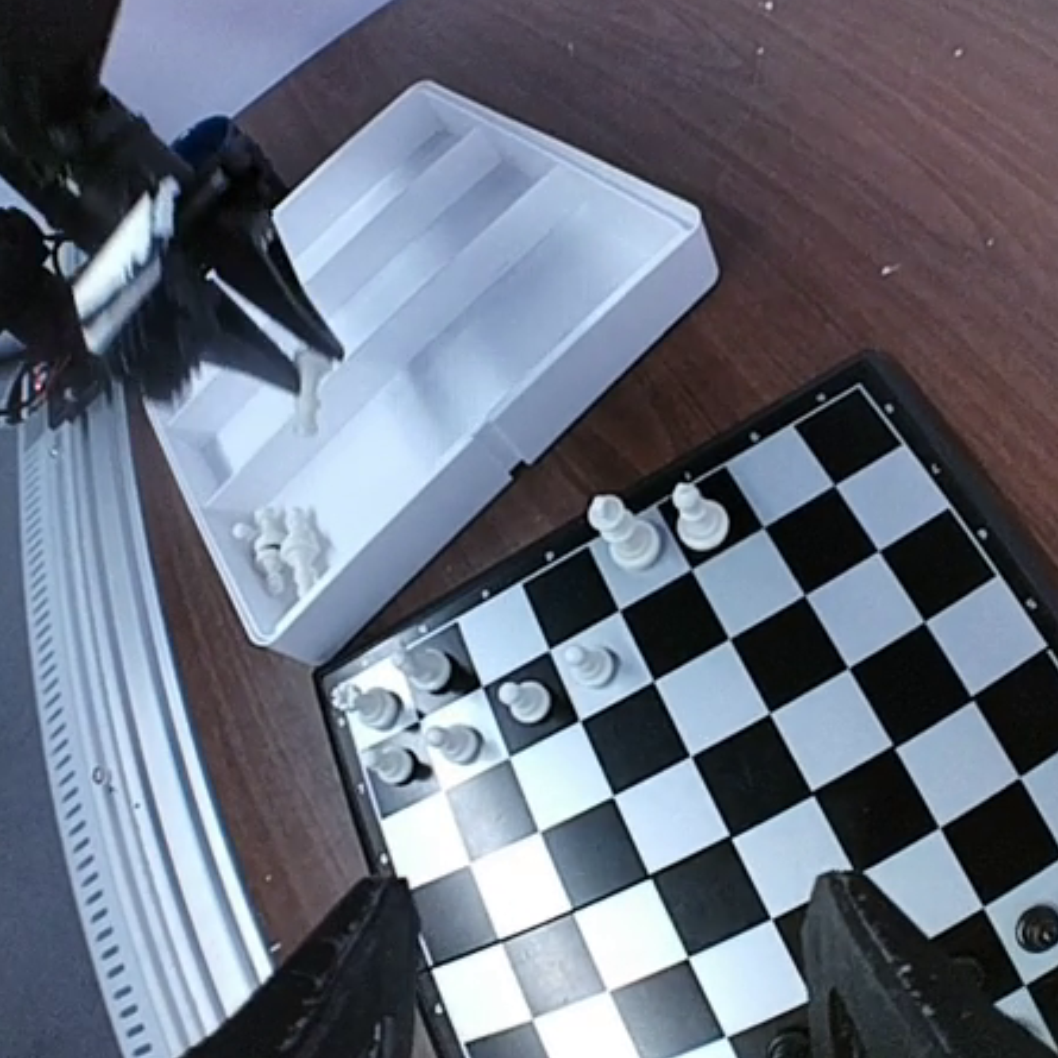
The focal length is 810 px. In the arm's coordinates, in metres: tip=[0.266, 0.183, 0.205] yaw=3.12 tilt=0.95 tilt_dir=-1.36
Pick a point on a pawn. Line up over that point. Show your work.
Pawn: pixel (526, 697)
Spot straight below the gripper: (779, 896)
Gap right in the image ≈ -0.087 m
Gap up in the image ≈ 0.075 m
Image right, in the arm's axes = (cos(yaw), sin(yaw)) = (cos(3.12), sin(3.12)) = (-1.000, 0.022)
Image up, in the arm's axes = (-sin(yaw), cos(yaw)) = (-0.022, -1.000)
Move = gap right * image right + gap up * image up = -0.087 * (-1.000, 0.022) + 0.075 * (-0.022, -1.000) = (0.085, -0.077) m
Goal = tip + move = (0.266, 0.183) + (0.085, -0.077) = (0.351, 0.106) m
Distance to move = sqrt(0.085^2 + (-0.077)^2) = 0.115 m
Lined up already (within 0.02 m)? 0.115 >= 0.02, so no
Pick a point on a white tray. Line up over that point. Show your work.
White tray: pixel (488, 269)
Spot straight below the gripper: (779, 896)
Gap right in the image ≈ -0.121 m
Gap up in the image ≈ 0.305 m
Image right, in the arm's axes = (cos(yaw), sin(yaw)) = (cos(3.12), sin(3.12)) = (-1.000, 0.022)
Image up, in the arm's axes = (-sin(yaw), cos(yaw)) = (-0.022, -1.000)
Move = gap right * image right + gap up * image up = -0.121 * (-1.000, 0.022) + 0.305 * (-0.022, -1.000) = (0.114, -0.308) m
Goal = tip + move = (0.266, 0.183) + (0.114, -0.308) = (0.380, -0.125) m
Distance to move = sqrt(0.114^2 + (-0.308)^2) = 0.328 m
Lined up already (within 0.02 m)? 0.328 >= 0.02, so no
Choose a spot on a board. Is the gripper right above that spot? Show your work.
Board: pixel (864, 685)
Spot straight below the gripper: (779, 896)
Gap right in the image ≈ 0.035 m
Gap up in the image ≈ 0.069 m
Image right, in the arm's axes = (cos(yaw), sin(yaw)) = (cos(3.12), sin(3.12)) = (-1.000, 0.022)
Image up, in the arm's axes = (-sin(yaw), cos(yaw)) = (-0.022, -1.000)
Move = gap right * image right + gap up * image up = 0.035 * (-1.000, 0.022) + 0.069 * (-0.022, -1.000) = (-0.037, -0.068) m
Goal = tip + move = (0.266, 0.183) + (-0.037, -0.068) = (0.229, 0.115) m
Distance to move = sqrt((-0.037)^2 + (-0.068)^2) = 0.077 m
Lined up (within 0.02 m)? 0.077 >= 0.02, so no
